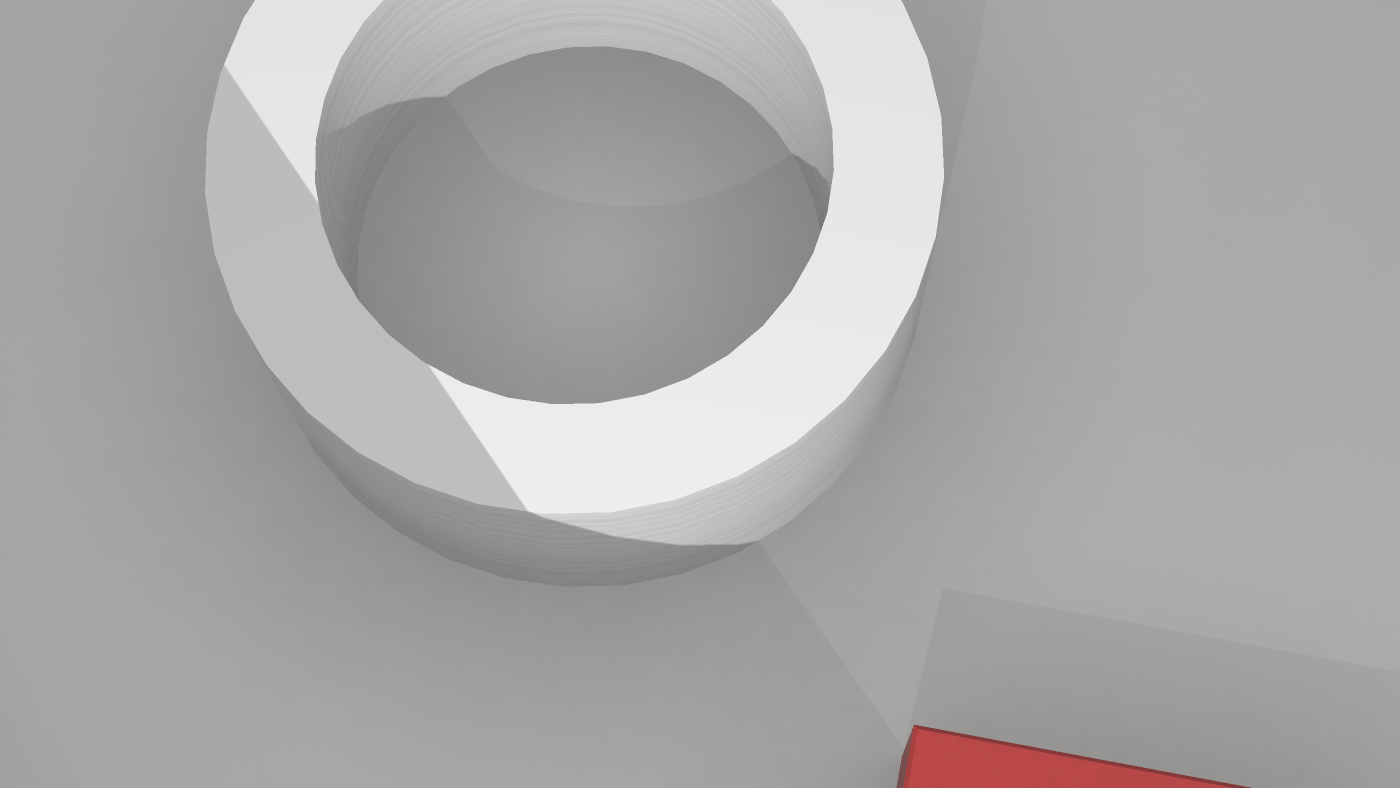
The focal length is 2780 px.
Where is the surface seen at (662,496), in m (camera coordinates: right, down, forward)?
(-0.005, 0.014, 0.392)

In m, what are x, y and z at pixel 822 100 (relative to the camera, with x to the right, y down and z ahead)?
(0.018, -0.044, 0.414)

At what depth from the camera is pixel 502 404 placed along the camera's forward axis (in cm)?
39.6

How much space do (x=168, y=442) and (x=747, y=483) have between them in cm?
10.2

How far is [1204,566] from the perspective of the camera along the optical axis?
438mm

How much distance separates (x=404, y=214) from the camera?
45.6 centimetres

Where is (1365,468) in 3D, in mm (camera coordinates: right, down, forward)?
(106, 12, 442)

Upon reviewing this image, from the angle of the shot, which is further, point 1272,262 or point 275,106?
point 1272,262

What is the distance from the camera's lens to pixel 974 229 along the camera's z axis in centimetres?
45.4

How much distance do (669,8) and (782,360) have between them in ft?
0.24

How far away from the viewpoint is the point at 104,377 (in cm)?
44.8

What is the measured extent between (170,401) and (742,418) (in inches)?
4.13

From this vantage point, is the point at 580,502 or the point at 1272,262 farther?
the point at 1272,262

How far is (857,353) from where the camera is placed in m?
0.40

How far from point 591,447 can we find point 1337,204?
0.14 metres

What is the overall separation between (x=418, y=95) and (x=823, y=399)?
3.86 inches

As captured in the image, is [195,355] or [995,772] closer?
[995,772]

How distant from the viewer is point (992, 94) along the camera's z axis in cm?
46.0

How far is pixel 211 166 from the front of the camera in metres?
0.41

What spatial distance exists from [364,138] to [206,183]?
40mm

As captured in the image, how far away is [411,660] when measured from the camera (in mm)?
435
